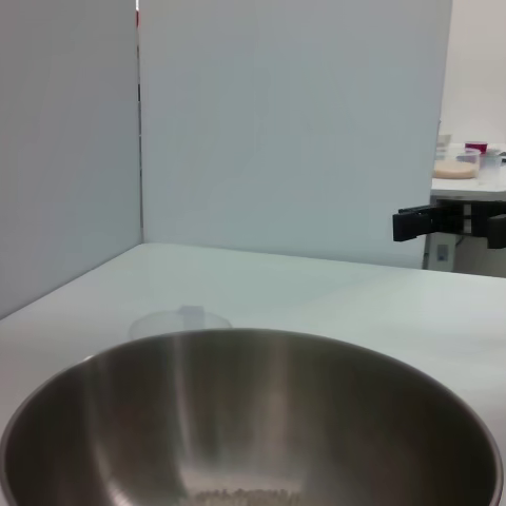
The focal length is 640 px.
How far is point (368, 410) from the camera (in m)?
0.375
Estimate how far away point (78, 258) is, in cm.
77.2
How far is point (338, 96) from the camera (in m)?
0.795
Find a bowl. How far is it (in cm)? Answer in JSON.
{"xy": [162, 421], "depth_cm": 38.9}
